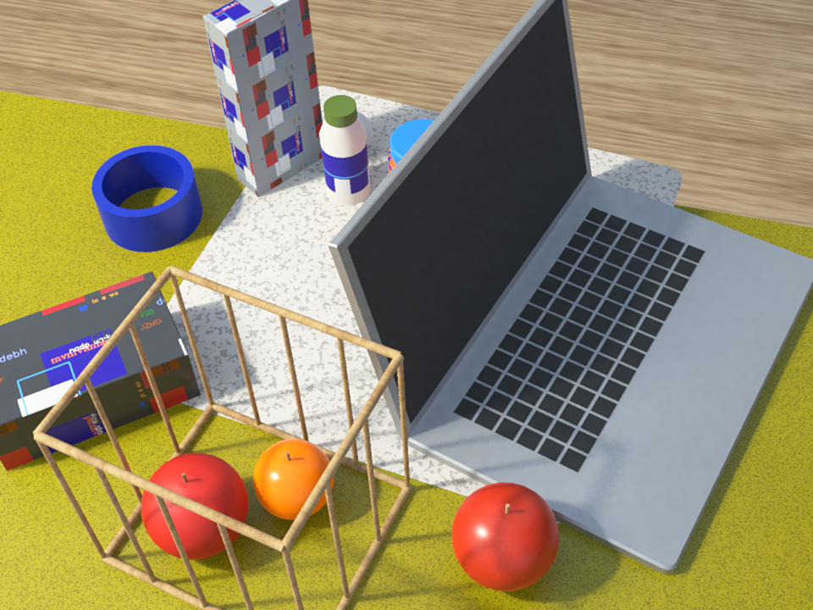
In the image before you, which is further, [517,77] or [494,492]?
[517,77]

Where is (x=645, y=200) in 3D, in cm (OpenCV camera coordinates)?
(22.5, -9.8, 103.2)

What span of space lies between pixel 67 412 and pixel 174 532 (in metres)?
0.206

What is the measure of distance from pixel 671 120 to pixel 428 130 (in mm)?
1427

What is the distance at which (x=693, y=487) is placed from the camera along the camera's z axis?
841 mm

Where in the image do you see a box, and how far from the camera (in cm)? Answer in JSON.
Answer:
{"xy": [267, 88], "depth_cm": 98.6}

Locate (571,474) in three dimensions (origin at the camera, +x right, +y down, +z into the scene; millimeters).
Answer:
(128, 132, 852)

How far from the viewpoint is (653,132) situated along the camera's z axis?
210.3 cm

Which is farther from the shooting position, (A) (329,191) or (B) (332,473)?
(A) (329,191)

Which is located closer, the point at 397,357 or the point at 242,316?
the point at 397,357

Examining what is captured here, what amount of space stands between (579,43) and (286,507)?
1.681 m

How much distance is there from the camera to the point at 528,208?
96.0 cm

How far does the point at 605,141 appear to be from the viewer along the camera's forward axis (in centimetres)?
209.1

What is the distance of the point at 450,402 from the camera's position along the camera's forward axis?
2.942 feet

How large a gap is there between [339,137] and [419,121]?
0.075m

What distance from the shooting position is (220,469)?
804 mm

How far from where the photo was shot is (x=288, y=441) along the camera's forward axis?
83.2cm

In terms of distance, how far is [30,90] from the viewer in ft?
7.350
